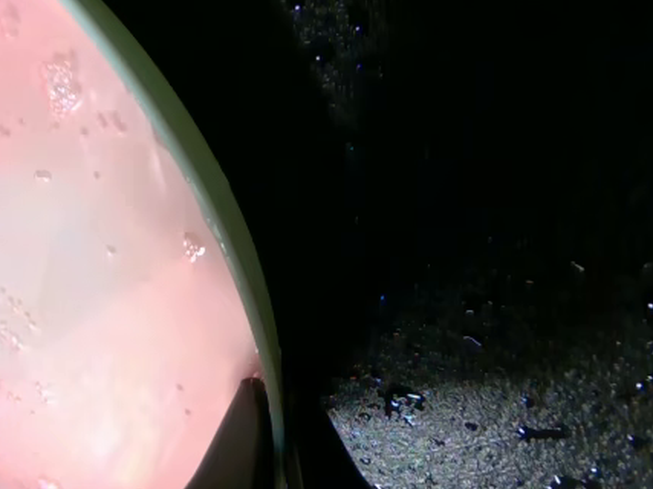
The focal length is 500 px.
How far does the camera sit from point [49, 26]?
7.8 centimeters
Looking at this photo, is point [31, 382] farther from the camera than point [427, 365]?
Yes
point [540, 312] or point [110, 364] nearer to camera
Point [540, 312]
Less than 3.4 centimeters between the lens and point [588, 365]?
No
Estimate the real-world distance between point [100, 358] and point [31, 382].
2.7 centimeters
Point [588, 365] from point [110, 364], distance?
9.2 centimeters
